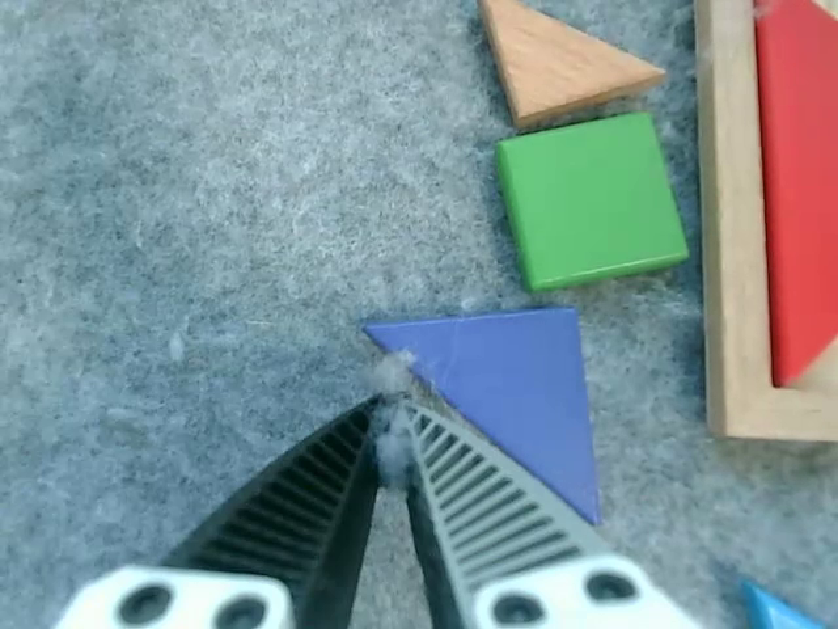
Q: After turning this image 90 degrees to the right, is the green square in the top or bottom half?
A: Bottom.
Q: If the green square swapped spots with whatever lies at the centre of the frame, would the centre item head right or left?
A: Right.
